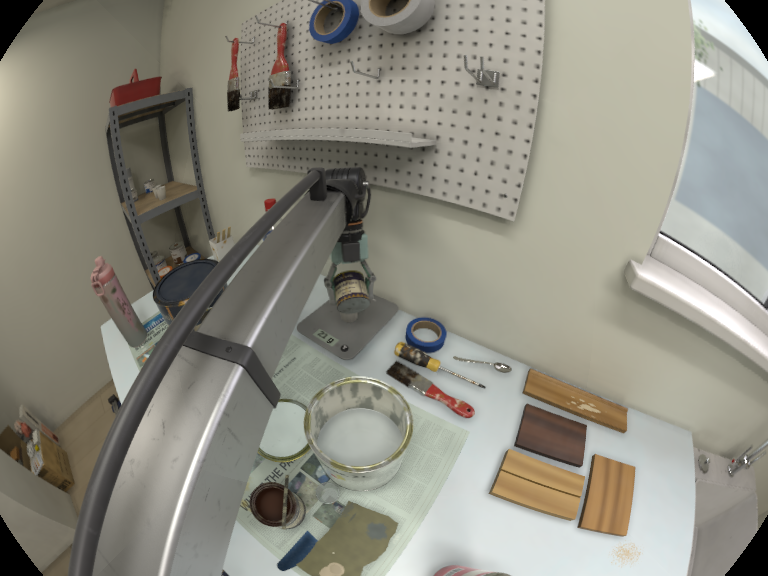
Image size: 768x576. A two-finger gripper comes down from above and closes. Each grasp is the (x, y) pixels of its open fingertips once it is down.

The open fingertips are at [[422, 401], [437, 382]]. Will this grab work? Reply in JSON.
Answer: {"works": true}

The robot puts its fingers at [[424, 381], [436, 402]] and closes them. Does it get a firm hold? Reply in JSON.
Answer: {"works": false, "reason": "too_narrow"}

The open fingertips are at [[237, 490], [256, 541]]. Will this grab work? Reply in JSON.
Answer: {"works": false, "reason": "misses"}

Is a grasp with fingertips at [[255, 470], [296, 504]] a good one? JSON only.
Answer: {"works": false, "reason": "finger_hits_object"}

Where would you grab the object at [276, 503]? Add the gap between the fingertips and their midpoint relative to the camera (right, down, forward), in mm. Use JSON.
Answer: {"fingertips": [[268, 480], [303, 524]], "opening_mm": 88, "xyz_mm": [-144, 313, 286]}

